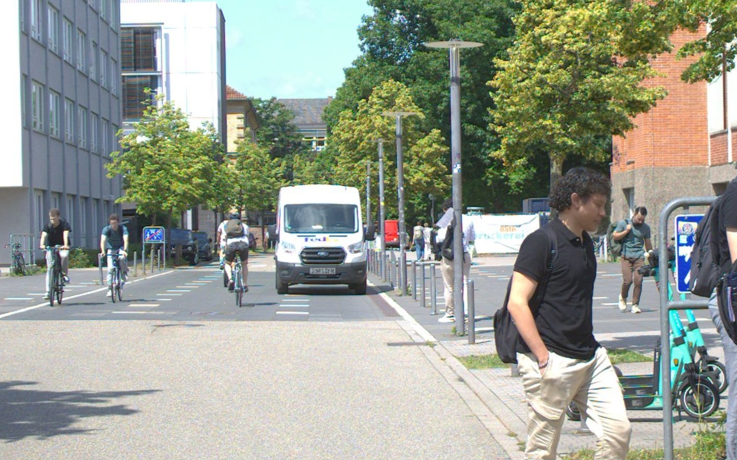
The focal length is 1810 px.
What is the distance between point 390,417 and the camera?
14304mm

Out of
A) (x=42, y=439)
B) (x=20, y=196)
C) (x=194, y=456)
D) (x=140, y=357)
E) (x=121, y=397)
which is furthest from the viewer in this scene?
(x=20, y=196)

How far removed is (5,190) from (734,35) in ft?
177

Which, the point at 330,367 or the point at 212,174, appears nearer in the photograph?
the point at 330,367

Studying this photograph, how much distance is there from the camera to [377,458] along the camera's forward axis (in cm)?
1186

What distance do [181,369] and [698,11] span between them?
999 centimetres

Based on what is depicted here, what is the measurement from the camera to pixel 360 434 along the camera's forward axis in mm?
13216

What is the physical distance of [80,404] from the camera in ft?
49.6

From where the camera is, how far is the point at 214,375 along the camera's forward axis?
18.0 metres

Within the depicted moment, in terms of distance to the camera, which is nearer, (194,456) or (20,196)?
(194,456)

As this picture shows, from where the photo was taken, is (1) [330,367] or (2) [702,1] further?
(1) [330,367]

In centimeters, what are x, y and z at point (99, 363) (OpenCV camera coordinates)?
(-290, 143, 1949)

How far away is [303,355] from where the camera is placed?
2076cm

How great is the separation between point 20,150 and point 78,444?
56794 millimetres

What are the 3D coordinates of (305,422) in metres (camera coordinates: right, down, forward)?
(-0.49, 1.47, 13.91)

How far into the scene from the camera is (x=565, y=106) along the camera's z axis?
1933cm

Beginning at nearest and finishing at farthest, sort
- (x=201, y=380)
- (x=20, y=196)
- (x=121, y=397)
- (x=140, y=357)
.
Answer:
(x=121, y=397)
(x=201, y=380)
(x=140, y=357)
(x=20, y=196)

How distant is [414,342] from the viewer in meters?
23.0

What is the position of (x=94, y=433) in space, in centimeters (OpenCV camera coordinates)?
(-199, 147, 1315)

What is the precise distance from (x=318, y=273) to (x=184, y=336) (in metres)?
15.2

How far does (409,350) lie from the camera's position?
850 inches

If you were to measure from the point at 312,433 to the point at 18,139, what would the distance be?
2222 inches

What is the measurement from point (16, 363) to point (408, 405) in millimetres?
6018
